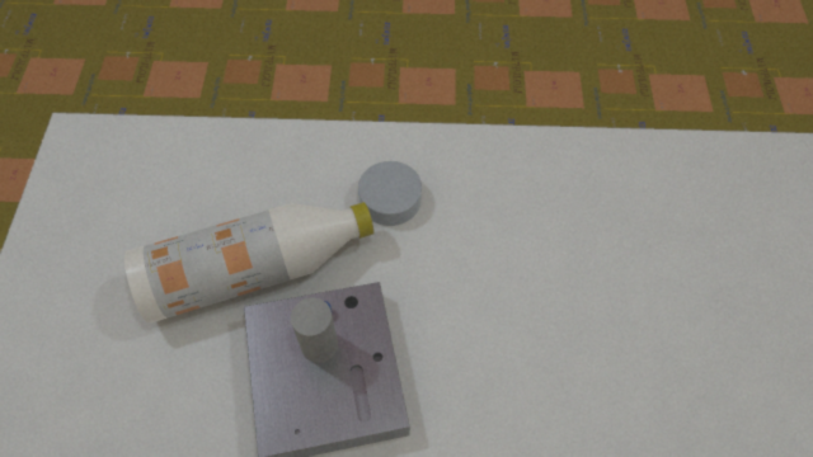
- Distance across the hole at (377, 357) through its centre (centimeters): 0.8
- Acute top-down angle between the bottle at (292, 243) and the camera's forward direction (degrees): 70
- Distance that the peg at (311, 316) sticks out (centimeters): 5.9
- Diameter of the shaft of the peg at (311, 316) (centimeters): 3.0
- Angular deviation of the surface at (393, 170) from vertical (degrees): 90
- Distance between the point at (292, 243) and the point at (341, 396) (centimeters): 13.0
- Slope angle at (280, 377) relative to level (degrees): 0
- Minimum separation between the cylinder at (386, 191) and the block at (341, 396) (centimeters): 7.0
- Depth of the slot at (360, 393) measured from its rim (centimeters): 0.6
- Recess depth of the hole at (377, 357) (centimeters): 1.0
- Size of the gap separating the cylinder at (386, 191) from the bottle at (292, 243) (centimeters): 0.7
